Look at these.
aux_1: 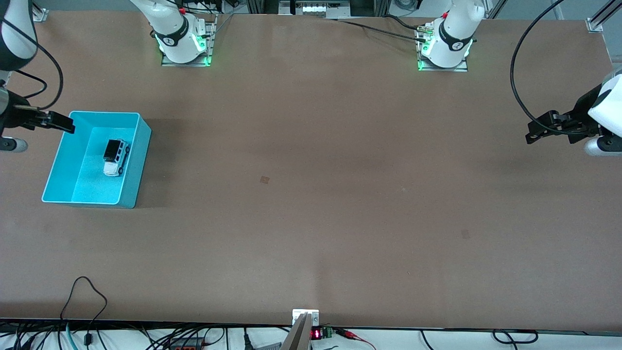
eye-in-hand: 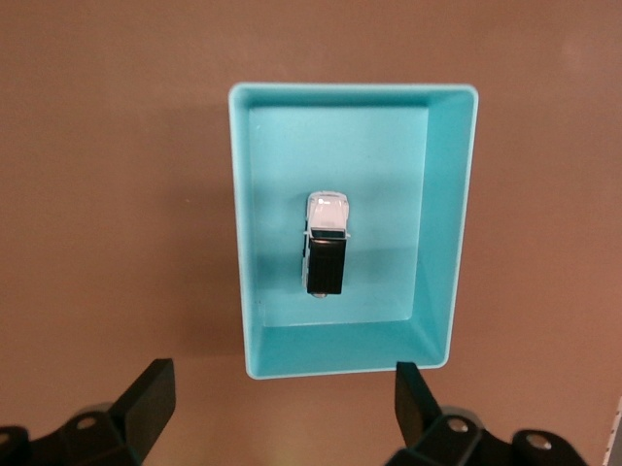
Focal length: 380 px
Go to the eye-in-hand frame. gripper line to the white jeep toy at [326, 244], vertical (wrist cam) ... up by 18 mm
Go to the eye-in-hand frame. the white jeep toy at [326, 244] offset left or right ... right by 28 mm
